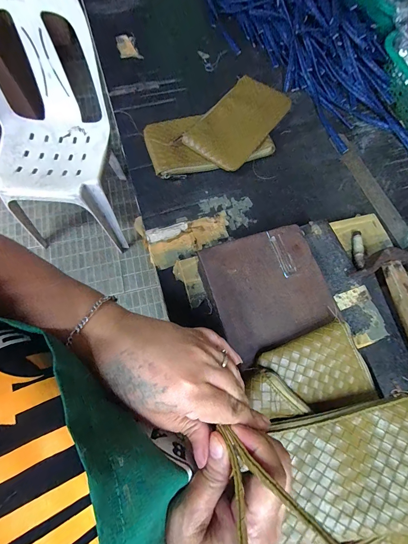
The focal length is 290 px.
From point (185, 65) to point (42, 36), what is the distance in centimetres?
61.6

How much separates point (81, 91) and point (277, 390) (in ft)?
6.445

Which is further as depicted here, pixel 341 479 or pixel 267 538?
pixel 341 479

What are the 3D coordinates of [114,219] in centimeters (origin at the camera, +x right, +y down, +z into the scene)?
(-35.4, -20.8, 113.0)

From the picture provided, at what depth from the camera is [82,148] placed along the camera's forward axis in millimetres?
1036

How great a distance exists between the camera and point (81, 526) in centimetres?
14.3

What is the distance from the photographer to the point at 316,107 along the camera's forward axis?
0.534m

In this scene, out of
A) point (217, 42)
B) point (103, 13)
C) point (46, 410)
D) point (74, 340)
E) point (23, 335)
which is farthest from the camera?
point (103, 13)

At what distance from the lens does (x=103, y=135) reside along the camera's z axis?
0.994 m

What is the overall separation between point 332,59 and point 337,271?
43.2 centimetres

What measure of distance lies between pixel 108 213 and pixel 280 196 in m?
0.802

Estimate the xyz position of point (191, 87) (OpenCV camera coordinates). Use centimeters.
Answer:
(-2.4, -35.2, 54.9)

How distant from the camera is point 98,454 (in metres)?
0.133

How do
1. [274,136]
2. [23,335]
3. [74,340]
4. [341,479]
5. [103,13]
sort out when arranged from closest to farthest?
[23,335], [74,340], [341,479], [274,136], [103,13]

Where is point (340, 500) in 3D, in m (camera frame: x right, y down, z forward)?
(0.122, 0.203, 0.255)

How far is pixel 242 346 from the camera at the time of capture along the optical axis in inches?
12.54

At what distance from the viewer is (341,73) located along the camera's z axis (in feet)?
1.748

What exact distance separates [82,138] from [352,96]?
0.902m

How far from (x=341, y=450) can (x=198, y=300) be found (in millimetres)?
219

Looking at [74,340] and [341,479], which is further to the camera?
[341,479]

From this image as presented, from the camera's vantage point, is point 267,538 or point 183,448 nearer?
point 267,538

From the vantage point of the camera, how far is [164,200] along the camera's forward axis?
1.526ft

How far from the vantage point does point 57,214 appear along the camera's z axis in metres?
1.361
